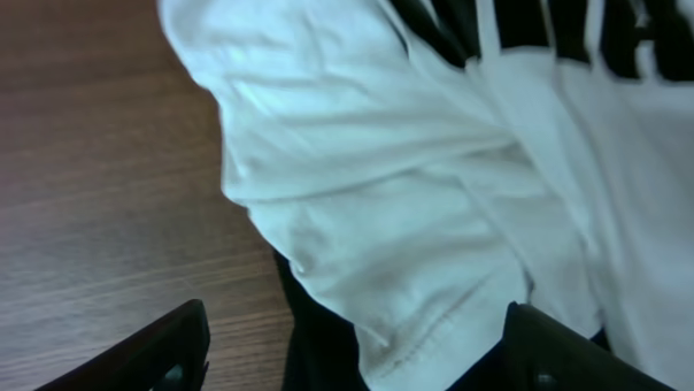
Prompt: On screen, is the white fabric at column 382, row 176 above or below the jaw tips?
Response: The white fabric at column 382, row 176 appears above the jaw tips in the picture.

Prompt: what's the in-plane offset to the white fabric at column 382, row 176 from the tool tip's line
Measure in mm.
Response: The horizontal and vertical correction to target the white fabric at column 382, row 176 is 7mm right and 8mm up.

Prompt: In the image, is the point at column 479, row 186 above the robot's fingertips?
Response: Yes.

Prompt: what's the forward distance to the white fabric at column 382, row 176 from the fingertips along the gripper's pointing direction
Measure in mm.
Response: To be level with the white fabric at column 382, row 176, the gripper must still advance 74mm.

